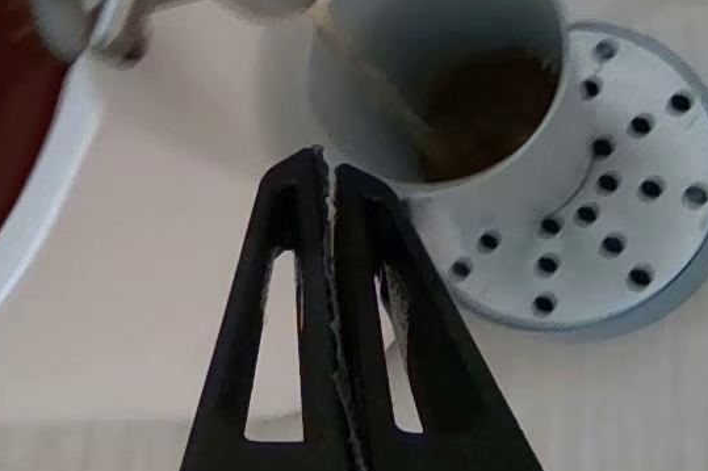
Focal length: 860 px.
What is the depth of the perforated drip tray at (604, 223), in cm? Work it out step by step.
Real size ~ 10.9 cm
Edges: (550, 330), (685, 64)
Apparent size = sqrt((685 - 550)**2 + (330 - 64)**2) = 298 px
Depth = focal length * real size / apparent size = 860 * 10.9 / 298 = 31.5 cm
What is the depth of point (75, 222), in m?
0.220
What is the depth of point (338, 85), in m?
0.274
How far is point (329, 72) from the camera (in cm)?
26.9
